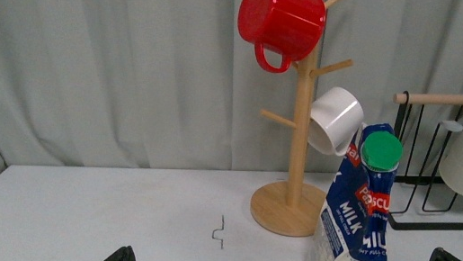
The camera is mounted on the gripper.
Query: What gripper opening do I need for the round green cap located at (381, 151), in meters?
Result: The round green cap located at (381, 151) is roughly 0.030 meters across.
